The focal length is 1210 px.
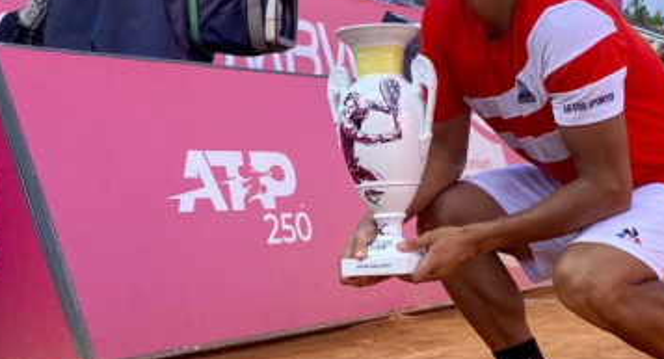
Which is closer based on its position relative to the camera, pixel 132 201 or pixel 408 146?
pixel 408 146

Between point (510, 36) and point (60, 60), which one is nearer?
point (510, 36)

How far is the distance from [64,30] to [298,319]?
1632mm

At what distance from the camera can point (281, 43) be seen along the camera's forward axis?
206 inches

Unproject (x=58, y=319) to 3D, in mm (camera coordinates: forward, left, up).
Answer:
(4674, 1012, -521)

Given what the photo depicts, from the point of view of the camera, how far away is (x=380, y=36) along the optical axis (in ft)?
9.62

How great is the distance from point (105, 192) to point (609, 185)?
258 cm

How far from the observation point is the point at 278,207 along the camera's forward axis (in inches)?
221

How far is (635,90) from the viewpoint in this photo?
3.04 meters

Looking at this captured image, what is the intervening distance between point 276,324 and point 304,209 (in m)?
0.60

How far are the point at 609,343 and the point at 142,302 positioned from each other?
1.91 meters

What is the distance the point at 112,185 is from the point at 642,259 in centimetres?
264

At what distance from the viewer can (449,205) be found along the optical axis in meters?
3.16

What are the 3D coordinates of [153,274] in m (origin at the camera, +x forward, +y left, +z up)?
(4.98, 0.71, -0.38)

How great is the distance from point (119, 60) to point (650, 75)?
261 cm

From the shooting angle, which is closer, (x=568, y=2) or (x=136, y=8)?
(x=568, y=2)

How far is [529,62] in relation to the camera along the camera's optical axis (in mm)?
2881

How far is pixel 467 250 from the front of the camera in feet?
9.14

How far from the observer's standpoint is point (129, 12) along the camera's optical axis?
17.5 ft

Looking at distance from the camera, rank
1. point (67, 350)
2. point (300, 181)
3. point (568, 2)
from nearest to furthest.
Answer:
point (568, 2), point (67, 350), point (300, 181)

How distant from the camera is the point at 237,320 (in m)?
5.28

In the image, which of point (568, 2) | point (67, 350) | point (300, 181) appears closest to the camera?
point (568, 2)

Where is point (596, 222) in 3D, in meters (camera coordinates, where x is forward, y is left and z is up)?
(2.95, -0.65, -0.11)
